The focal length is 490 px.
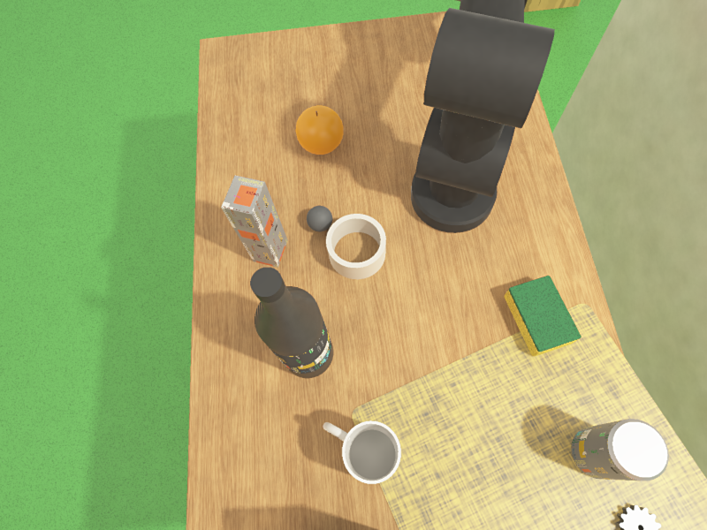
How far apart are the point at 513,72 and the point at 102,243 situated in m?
1.695

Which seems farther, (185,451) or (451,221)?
(185,451)

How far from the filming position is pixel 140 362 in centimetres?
161.0

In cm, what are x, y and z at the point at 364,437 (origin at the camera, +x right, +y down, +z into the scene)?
(1.5, 24.0, 67.6)

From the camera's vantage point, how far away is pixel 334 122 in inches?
32.04

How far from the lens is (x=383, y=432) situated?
671 millimetres

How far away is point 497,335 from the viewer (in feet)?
2.391

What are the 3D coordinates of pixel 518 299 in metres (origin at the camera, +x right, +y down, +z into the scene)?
(0.240, 0.050, 0.710)

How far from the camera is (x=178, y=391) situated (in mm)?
1567

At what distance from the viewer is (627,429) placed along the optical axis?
0.555m

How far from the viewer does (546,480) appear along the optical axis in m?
0.649

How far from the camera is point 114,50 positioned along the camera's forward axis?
7.101 ft

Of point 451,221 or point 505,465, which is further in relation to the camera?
point 451,221

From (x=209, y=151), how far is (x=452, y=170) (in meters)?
0.457

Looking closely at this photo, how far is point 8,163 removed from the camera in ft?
6.399

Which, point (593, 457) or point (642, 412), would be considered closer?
point (593, 457)

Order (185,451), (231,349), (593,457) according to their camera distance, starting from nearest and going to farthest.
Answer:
1. (593,457)
2. (231,349)
3. (185,451)

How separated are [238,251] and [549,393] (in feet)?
1.717

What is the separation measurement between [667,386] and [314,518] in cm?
80.5

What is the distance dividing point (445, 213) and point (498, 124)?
203 millimetres

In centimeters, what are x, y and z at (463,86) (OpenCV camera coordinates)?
(11.7, -19.0, 51.6)

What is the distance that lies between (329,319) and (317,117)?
0.335 m

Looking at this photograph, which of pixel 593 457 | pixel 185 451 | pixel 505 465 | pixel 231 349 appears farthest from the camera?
pixel 185 451
